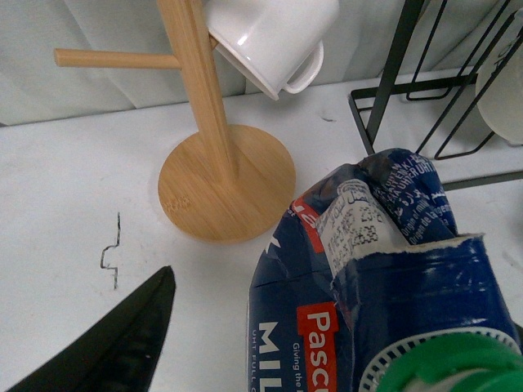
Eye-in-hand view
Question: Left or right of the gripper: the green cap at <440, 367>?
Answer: right

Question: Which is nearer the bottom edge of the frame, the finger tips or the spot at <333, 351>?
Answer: the spot at <333, 351>

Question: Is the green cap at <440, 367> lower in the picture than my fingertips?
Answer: yes

